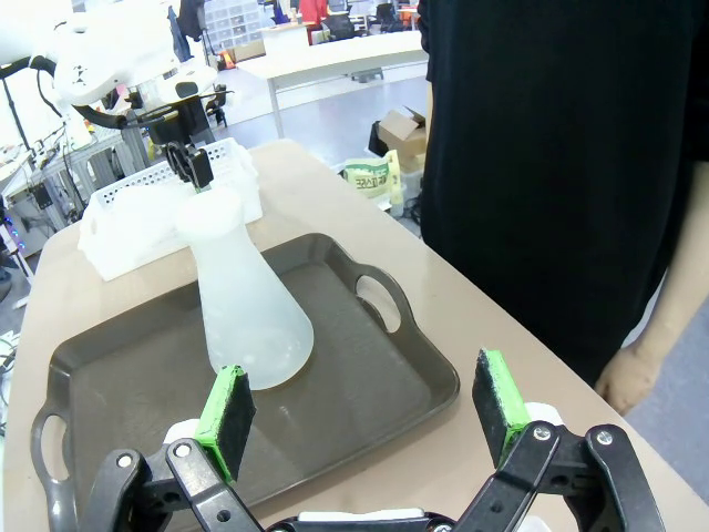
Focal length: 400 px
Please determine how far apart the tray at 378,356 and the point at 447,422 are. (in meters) about 0.092 m
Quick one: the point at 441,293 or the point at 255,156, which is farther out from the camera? the point at 255,156
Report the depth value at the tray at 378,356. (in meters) about 0.370 m
